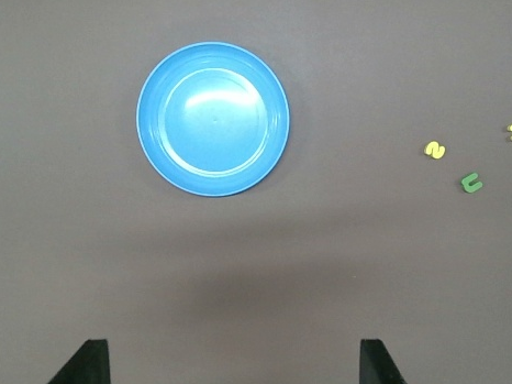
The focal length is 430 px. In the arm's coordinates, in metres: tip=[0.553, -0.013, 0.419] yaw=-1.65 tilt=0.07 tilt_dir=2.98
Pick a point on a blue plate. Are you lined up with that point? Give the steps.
Blue plate: at (213, 106)
Spot straight below the gripper: (257, 184)
Error right in the image ~ -0.057 m
Error up in the image ~ 0.106 m
Image right, in the arm's axes = (cos(yaw), sin(yaw)) = (cos(-1.65), sin(-1.65)) = (-0.079, -0.997)
Image up, in the arm's axes = (-sin(yaw), cos(yaw)) = (0.997, -0.079)
Move = error right * image right + error up * image up = -0.057 * (-0.079, -0.997) + 0.106 * (0.997, -0.079) = (0.110, 0.048) m
New position = tip + move = (0.553, -0.013) + (0.110, 0.048) = (0.663, 0.035) m
Length of the move = sqrt(0.110**2 + 0.048**2) = 0.120 m
Lined up (within 0.02 m)? 0.120 >= 0.02, so no
